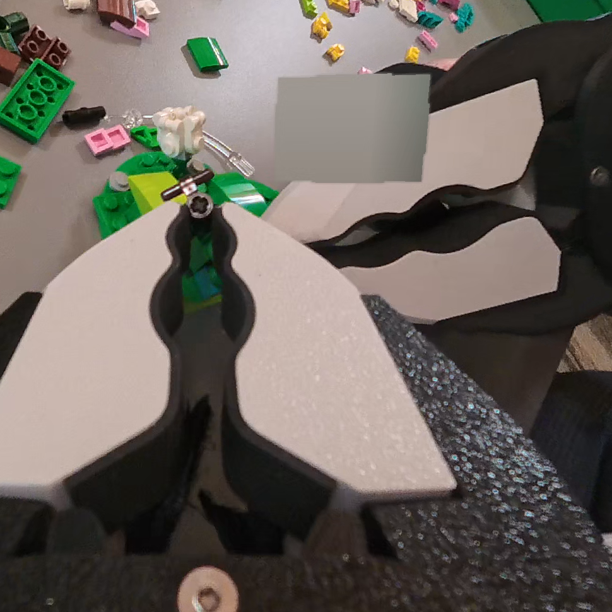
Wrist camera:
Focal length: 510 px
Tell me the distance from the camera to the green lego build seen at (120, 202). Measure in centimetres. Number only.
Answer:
15.9
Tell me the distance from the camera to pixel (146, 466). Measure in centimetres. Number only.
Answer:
7.0
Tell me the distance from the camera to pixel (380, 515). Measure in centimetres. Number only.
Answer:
6.8
